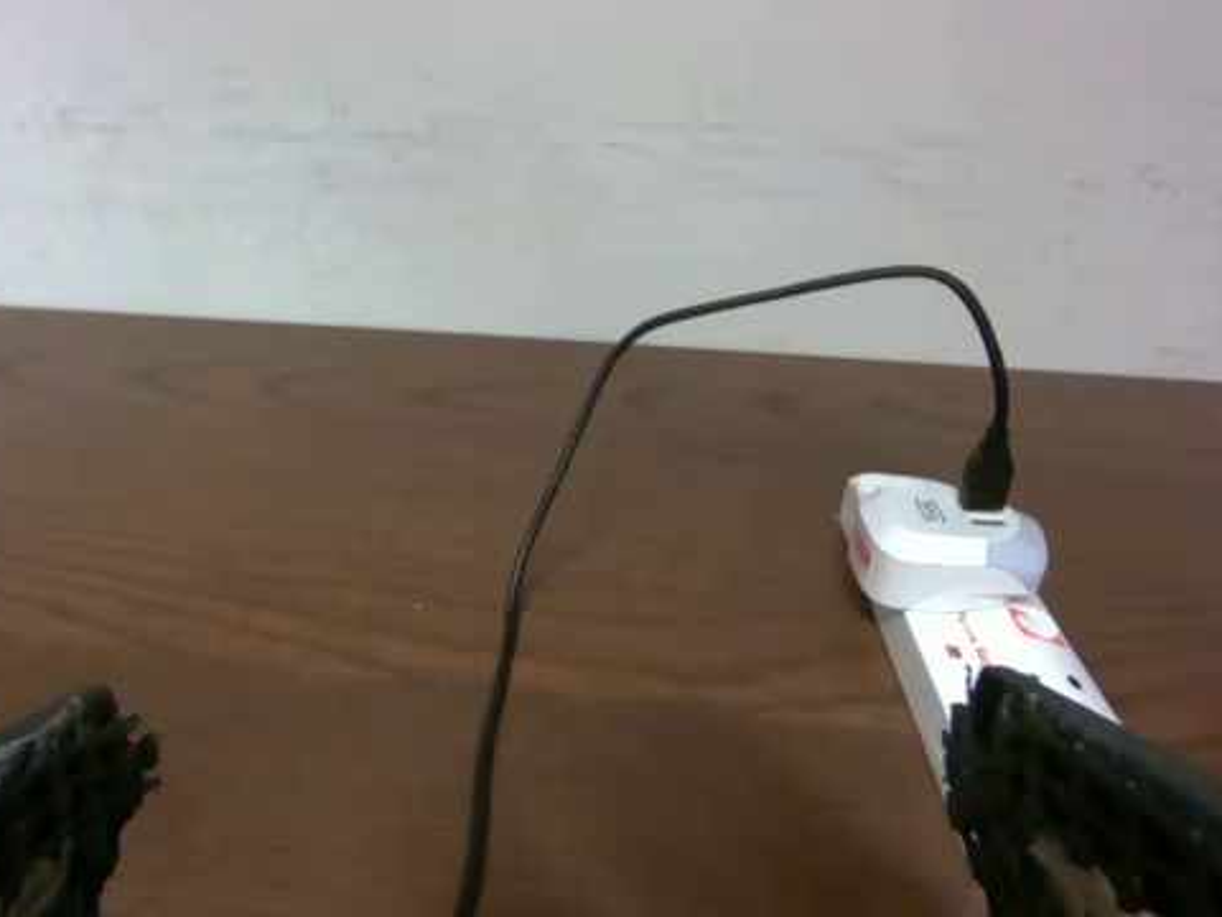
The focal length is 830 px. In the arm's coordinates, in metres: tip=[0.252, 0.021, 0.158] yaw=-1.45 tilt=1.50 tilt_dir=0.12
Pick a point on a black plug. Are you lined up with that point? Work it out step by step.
Black plug: at (989, 467)
Where the gripper would land, going straight down: below the picture
Offset right in the picture ≈ 0.182 m
Offset up in the picture ≈ 0.219 m
Picture right, in the arm's axes = (cos(yaw), sin(yaw)) = (cos(-1.45), sin(-1.45)) = (0.121, -0.993)
Picture up, in the arm's axes = (-sin(yaw), cos(yaw)) = (0.993, 0.121)
Move = offset right × picture right + offset up × picture up = 0.182 × (0.121, -0.993) + 0.219 × (0.993, 0.121) = (0.239, -0.154) m
Target = tip + move = (0.252, 0.021) + (0.239, -0.154) = (0.491, -0.133) m
Length of the move = √(0.239² + (-0.154)²) = 0.284 m
Lined up (within 0.02 m)? 0.284 ≥ 0.02, so no
